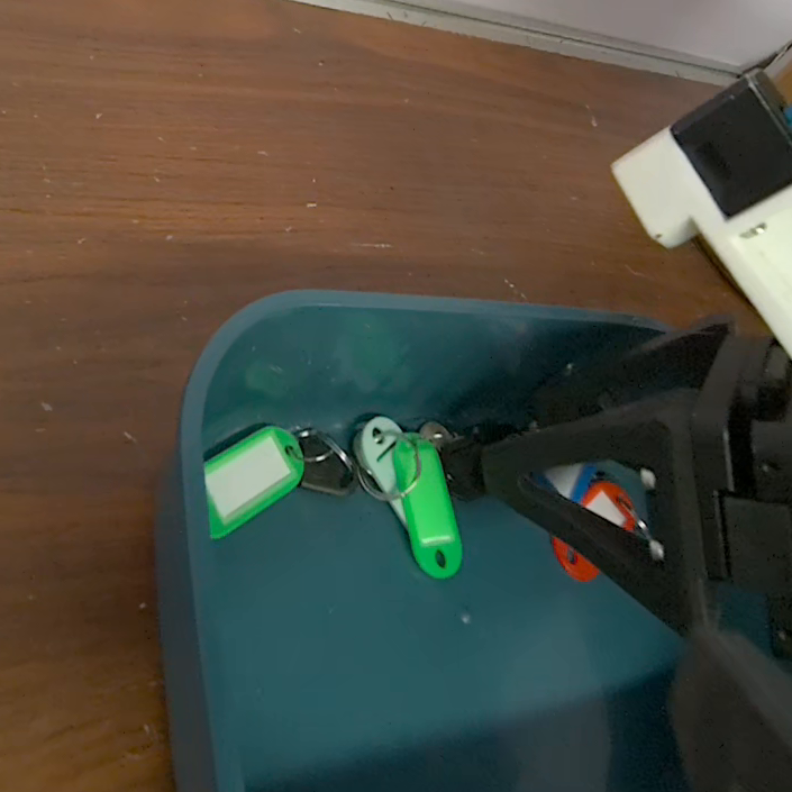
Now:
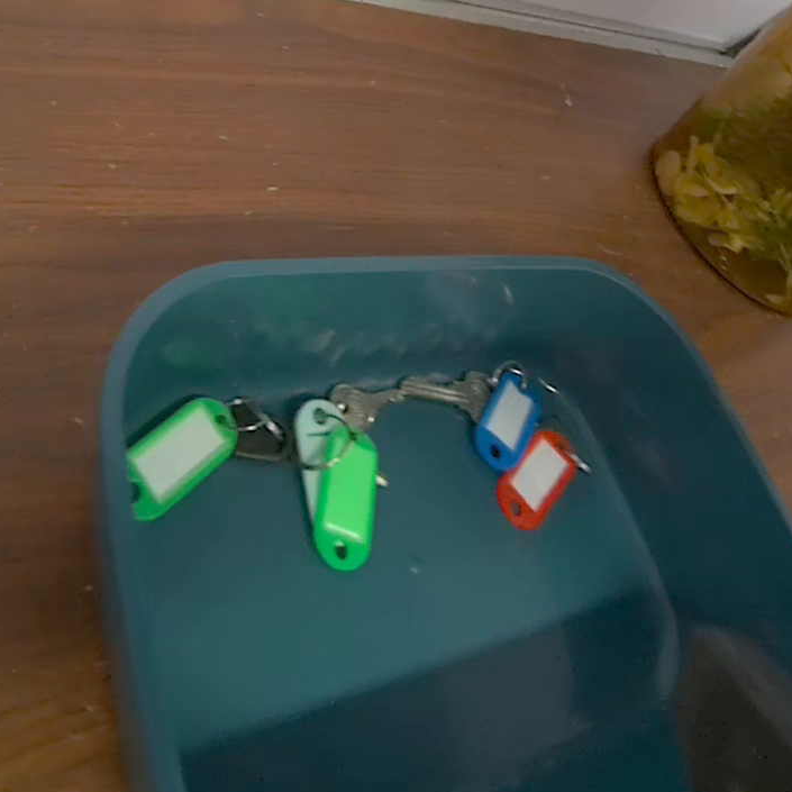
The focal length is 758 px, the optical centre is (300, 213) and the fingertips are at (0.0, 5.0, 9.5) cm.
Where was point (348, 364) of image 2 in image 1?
[418, 400]
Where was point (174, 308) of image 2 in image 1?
[248, 334]
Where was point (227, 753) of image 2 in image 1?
[294, 784]
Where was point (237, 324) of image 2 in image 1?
[309, 353]
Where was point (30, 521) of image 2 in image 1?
[85, 537]
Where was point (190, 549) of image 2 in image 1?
[257, 575]
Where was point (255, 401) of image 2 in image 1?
[323, 432]
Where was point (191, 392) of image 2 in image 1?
[262, 420]
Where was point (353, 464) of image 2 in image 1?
[430, 481]
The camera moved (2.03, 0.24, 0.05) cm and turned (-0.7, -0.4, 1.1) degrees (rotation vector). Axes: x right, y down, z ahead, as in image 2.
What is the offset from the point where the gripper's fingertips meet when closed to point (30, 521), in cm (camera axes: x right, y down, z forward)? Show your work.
In image 1: (85, 537)
Lens distortion: small
Without the rotation = (85, 537) rotated by (0.7, 0.4, -1.1) degrees = (98, 529)
Shift in x = 98 - 30 = 68 px
Pixels from centre = 98 - 300 = -202 px
Depth = (focal length * move right - pixels from centre * move ahead) / shift = (758 * 2.03 - (-202) * 0.05) / 68 = (1538.74 - (-10.1)) / 68 = 1548.84 / 68 = 22.8 cm
Right of the camera ≈ -8.1 cm
Down from the camera ≈ 8.6 cm
From the fingertips = (right, down, depth) - fingertips = (-8.1, 8.6, 22.8) - (0.0, 5.0, 9.5) = (-8.1, 3.6, 13.3) cm
Would the fingertips close on that exact spot? no
